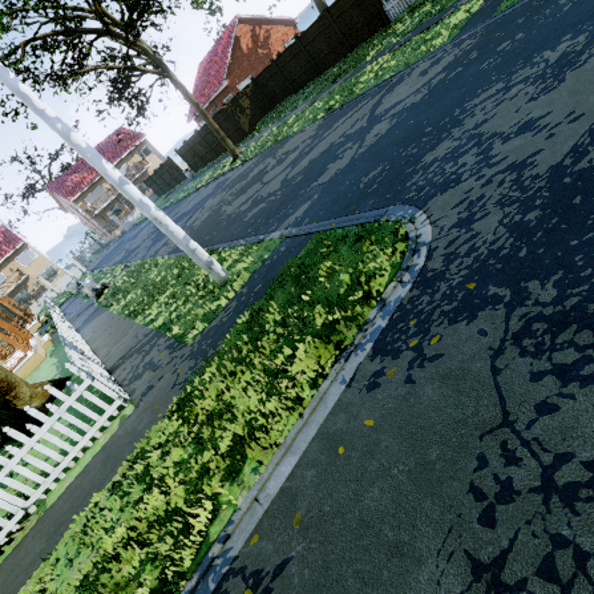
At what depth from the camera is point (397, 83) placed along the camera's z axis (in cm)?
1131

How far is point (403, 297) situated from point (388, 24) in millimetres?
20672

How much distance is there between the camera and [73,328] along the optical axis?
706 inches

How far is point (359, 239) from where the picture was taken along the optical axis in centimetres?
587

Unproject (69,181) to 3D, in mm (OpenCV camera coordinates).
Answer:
(-29465, -15290, 59505)

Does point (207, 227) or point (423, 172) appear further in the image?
point (207, 227)

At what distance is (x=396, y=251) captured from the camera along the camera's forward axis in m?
4.96

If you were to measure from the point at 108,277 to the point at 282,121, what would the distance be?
12.8m

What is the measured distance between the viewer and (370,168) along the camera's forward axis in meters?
7.84

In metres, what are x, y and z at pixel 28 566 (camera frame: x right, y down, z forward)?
(-3.29, 3.35, 5.74)

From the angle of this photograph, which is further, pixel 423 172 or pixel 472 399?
pixel 423 172

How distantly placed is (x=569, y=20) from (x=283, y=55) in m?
22.9

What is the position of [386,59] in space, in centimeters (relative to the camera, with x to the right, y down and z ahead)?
(323, -849, 1480)

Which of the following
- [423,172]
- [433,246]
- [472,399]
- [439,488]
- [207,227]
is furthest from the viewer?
[207,227]

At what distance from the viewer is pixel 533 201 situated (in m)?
3.82

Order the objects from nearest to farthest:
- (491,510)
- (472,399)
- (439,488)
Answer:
(491,510)
(439,488)
(472,399)

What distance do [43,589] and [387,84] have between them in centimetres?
1303

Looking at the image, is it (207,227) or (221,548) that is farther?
(207,227)

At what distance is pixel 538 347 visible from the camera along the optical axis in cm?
273

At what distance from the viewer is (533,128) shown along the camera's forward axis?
4738mm

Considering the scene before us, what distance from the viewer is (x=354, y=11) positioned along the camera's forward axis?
67.7ft

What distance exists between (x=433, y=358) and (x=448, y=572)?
60.4 inches

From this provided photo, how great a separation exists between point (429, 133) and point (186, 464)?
612 cm
